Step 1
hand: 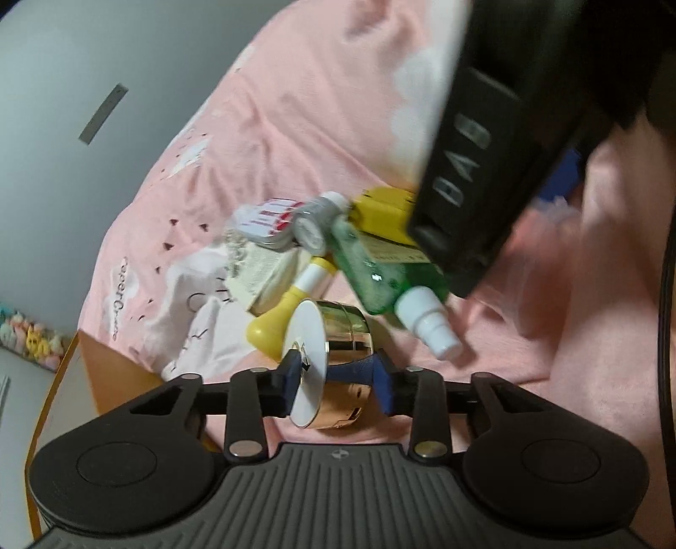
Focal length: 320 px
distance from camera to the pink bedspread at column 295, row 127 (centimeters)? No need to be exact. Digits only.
25
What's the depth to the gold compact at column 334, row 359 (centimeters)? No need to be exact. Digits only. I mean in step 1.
14
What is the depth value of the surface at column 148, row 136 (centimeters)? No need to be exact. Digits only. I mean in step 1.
159
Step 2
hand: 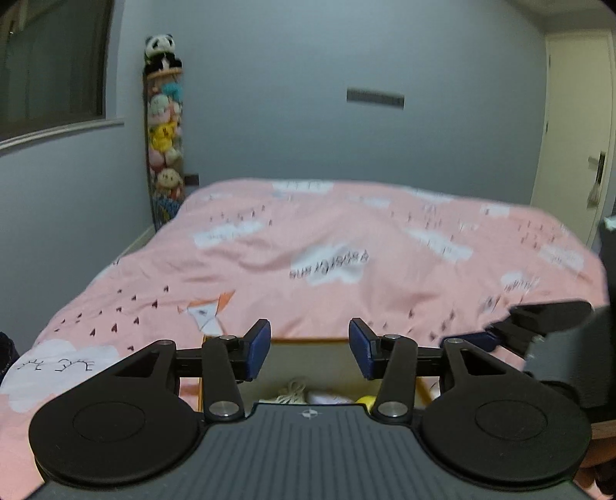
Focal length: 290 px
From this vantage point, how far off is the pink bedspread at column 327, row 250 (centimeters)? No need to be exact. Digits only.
64
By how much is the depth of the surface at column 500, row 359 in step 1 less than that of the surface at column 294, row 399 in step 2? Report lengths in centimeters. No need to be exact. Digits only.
19
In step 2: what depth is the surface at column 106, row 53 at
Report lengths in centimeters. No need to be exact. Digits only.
109
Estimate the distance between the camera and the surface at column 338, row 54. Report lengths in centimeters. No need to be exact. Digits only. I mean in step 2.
166
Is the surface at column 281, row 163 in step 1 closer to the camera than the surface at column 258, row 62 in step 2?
Yes.
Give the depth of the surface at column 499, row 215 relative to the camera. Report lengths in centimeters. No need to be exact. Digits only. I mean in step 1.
6
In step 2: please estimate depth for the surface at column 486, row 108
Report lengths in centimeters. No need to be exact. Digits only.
180
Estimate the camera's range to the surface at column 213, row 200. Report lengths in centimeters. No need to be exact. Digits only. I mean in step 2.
100
